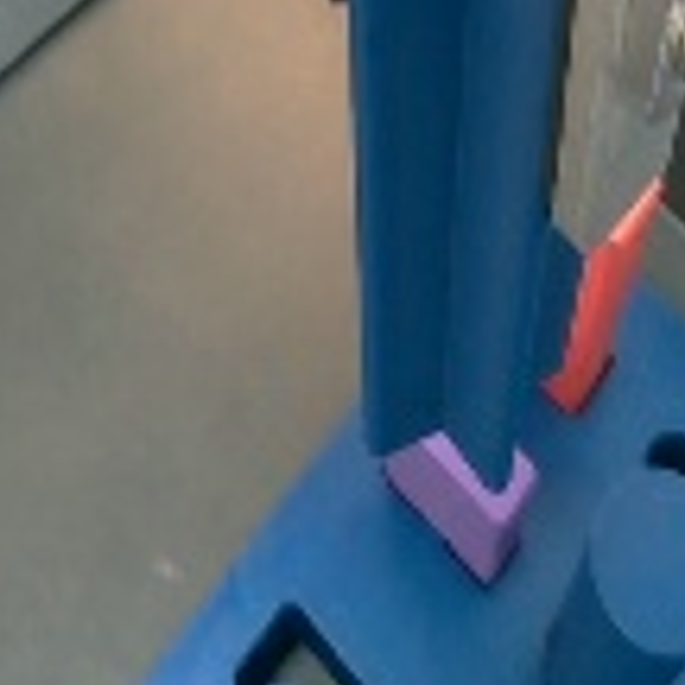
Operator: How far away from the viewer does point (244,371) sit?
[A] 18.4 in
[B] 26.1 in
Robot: [A]
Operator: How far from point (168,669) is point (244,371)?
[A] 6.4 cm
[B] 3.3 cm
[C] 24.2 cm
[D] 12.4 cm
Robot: [D]
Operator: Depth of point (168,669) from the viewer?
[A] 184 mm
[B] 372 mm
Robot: [B]
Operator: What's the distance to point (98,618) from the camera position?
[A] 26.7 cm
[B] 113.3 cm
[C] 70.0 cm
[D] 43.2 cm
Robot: [D]
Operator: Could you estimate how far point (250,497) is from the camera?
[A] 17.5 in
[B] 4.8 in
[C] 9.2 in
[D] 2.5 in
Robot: [A]
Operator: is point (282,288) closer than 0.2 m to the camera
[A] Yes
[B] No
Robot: [B]
